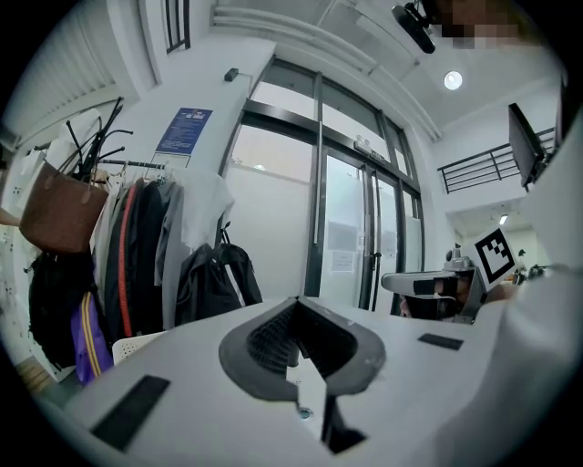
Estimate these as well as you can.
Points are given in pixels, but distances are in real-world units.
the spot at pixel 197,267 → the spot at pixel 205,283 length - 0.3 feet
nearest pick (the spot at pixel 197,267, the spot at pixel 291,191) - the spot at pixel 197,267
range to the spot at pixel 205,283 - 1.6 feet
